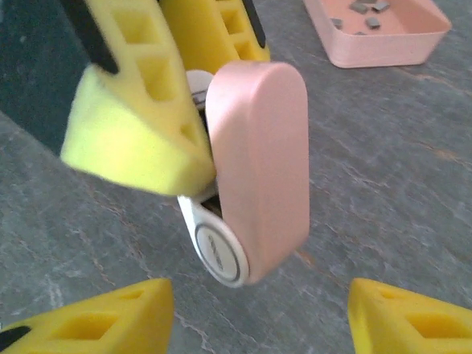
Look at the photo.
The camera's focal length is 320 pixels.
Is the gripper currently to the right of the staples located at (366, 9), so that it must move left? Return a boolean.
false
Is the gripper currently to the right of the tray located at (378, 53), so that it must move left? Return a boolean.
false
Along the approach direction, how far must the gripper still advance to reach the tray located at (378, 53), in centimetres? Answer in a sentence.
For the fingertips to be even with the tray located at (378, 53), the arm must advance 28.9 cm.
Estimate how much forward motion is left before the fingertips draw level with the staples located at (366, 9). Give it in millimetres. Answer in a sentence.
Along the gripper's pointing direction, the staples located at (366, 9) lies ahead of the fingertips by 403 mm.
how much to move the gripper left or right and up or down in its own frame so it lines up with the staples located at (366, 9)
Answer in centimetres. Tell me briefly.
Move 14.1 cm to the right and 9.0 cm up.
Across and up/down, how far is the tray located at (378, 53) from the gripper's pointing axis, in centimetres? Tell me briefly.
Go 12.6 cm to the right and 4.3 cm up.
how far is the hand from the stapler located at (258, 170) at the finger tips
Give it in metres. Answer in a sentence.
From the fingertips, the distance to the stapler located at (258, 170) comes to 0.041 m.
